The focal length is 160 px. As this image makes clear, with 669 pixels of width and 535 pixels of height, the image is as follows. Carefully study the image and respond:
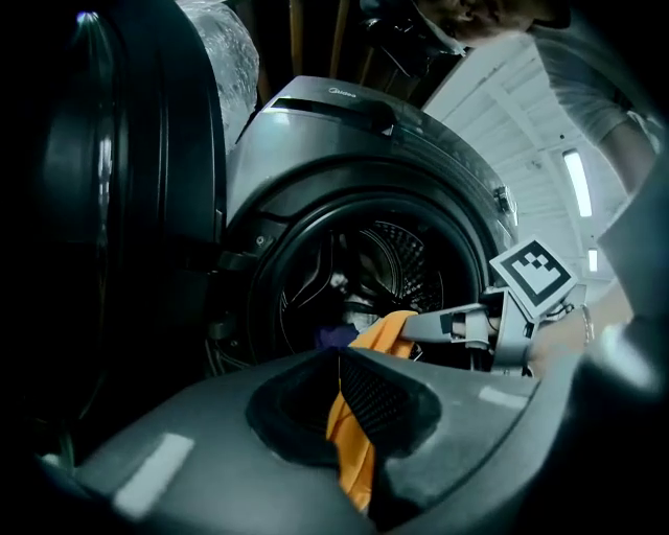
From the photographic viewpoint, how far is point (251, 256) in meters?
0.16

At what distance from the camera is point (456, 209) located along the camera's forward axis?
0.20 metres

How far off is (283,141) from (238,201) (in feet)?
0.31

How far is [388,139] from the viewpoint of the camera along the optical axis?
17.1 cm

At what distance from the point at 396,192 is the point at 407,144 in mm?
78

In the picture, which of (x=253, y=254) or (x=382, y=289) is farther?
(x=382, y=289)

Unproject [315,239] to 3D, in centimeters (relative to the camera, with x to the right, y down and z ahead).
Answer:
(-2.3, -3.7, 18.4)

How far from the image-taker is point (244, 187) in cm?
15.4

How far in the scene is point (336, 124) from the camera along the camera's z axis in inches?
6.42

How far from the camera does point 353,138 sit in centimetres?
16.6

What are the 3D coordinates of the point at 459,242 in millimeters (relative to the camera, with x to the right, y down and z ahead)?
(196, -44, 206)

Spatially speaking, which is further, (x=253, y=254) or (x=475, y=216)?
(x=475, y=216)

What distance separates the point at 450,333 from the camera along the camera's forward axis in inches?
4.69

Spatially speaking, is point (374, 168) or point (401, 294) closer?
point (374, 168)

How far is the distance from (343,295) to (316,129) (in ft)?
1.90

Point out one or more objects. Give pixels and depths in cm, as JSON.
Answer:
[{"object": "washing machine", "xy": [345, 137], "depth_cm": 16.5}]

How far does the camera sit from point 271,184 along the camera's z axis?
0.516ft

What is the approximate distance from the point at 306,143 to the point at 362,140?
0.07 metres
